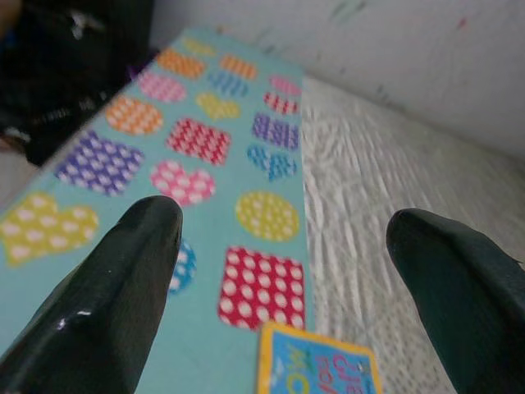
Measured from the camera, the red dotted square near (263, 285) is 53 centimeters away.
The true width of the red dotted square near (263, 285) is 13 centimeters.
